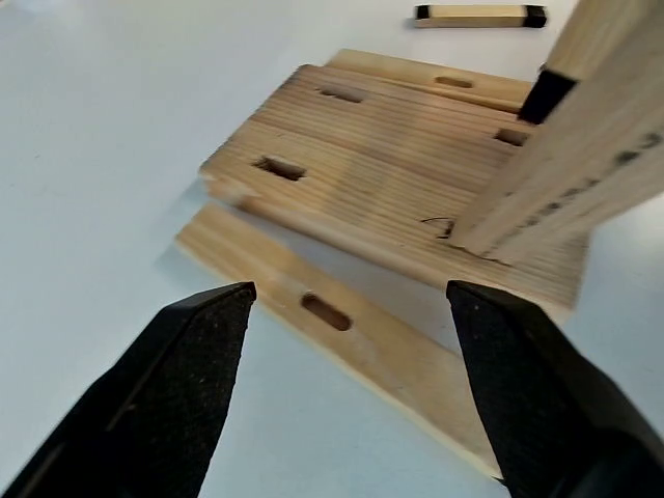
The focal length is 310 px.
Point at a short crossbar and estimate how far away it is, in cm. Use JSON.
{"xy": [480, 16], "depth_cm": 30.6}
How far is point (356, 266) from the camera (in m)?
0.186
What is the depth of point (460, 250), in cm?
15.8
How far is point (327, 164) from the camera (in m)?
0.194
